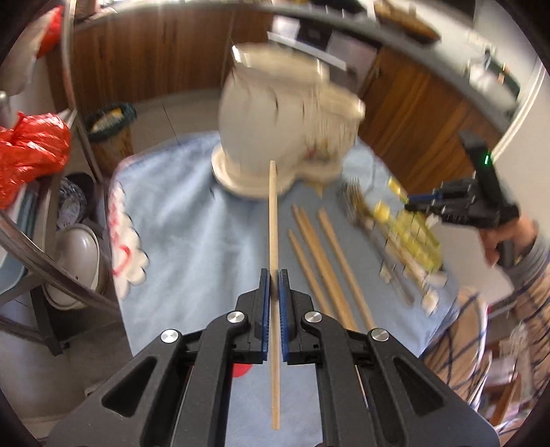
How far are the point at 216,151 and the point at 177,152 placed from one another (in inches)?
2.12

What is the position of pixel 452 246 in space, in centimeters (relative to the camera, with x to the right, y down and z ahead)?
(44.7, 5.2, 38.3)

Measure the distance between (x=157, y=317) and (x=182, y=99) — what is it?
61.75 inches

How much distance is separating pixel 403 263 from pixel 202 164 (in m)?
0.298

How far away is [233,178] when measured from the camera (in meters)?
0.228

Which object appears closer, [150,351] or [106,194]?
[150,351]

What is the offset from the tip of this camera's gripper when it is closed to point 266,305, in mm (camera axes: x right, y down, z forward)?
(-2, 1, -41)

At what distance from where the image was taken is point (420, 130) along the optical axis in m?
0.451

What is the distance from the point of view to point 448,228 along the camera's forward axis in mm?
393

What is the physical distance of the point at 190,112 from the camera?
121.3 cm

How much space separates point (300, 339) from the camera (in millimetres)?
68

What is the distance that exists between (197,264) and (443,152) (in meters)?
0.634

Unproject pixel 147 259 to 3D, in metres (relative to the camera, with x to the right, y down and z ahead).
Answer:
(-0.117, 0.032, 0.172)

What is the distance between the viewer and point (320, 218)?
0.824 feet

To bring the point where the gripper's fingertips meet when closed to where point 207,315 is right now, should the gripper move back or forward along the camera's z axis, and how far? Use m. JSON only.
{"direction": "forward", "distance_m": 0.026}

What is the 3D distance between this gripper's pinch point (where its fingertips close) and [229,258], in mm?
73

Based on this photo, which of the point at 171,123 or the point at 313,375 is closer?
the point at 313,375

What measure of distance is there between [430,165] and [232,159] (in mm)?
567

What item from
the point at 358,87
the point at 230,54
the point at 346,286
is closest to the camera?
the point at 346,286

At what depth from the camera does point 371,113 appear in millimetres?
562

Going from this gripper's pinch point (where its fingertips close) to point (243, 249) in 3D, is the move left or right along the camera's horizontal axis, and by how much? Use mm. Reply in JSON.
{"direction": "left", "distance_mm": 28}

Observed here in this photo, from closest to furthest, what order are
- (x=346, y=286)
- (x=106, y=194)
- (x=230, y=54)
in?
1. (x=346, y=286)
2. (x=106, y=194)
3. (x=230, y=54)

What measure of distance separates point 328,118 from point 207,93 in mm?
1508

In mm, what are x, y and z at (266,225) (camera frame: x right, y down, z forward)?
(-6, 0, 225)

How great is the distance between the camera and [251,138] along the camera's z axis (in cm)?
17.3

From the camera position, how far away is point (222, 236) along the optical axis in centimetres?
20.1
